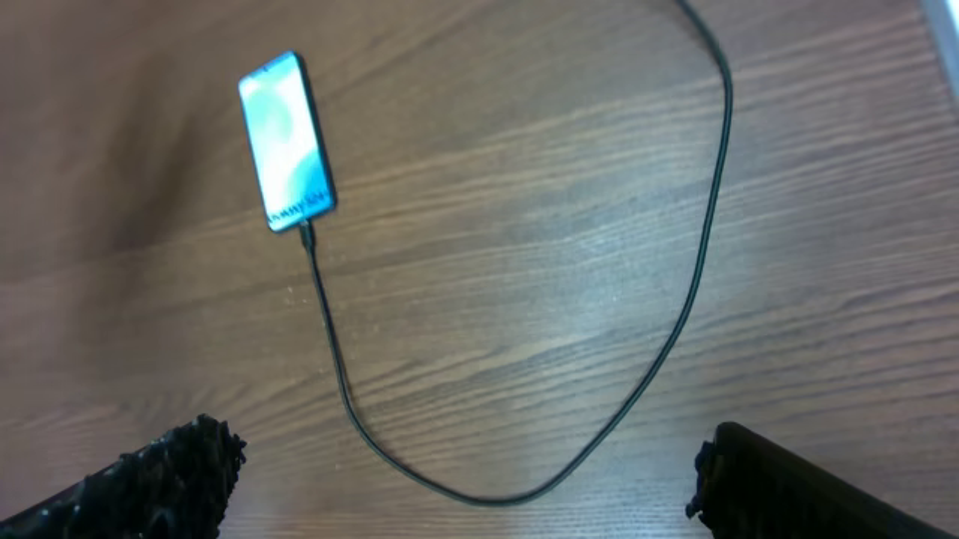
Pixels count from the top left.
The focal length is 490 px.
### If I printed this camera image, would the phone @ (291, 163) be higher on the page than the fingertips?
yes

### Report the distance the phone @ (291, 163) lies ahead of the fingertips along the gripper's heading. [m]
roughly 0.367 m

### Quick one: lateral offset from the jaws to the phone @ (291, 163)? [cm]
left: 17.0 cm

